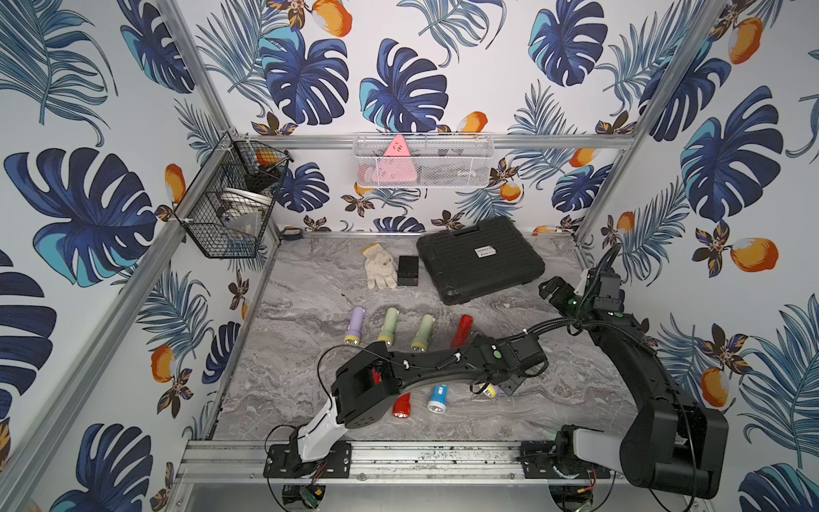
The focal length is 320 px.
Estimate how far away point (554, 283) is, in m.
0.794
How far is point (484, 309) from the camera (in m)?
1.036
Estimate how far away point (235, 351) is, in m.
0.995
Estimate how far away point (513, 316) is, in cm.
101.5
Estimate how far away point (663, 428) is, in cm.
41.8
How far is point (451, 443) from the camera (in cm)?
78.8
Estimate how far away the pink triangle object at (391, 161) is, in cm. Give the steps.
Edges: (391, 140), (391, 182)
Real span ~ 11.7 cm
Apparent span = 182 - 140 = 42 px
Distance from the camera = focal length * real span / apparent span = 320 * 11.7 / 42 = 89.1 cm
